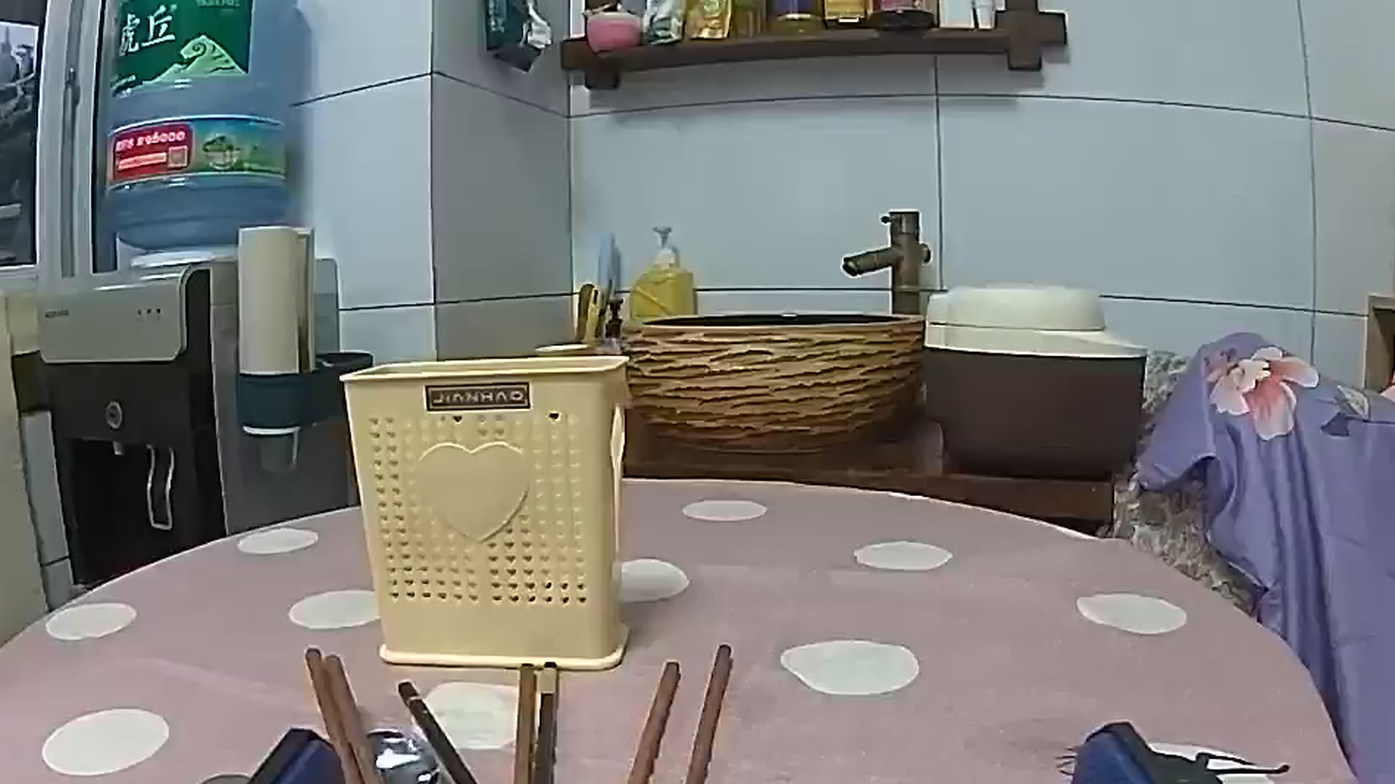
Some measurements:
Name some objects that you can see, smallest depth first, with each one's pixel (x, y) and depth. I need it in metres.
1. beige plastic basket: [490, 489], 0.436 m
2. black water dispenser: [158, 458], 0.937 m
3. woven brown basin: [791, 383], 0.951 m
4. yellow soap bottle: [665, 289], 1.331 m

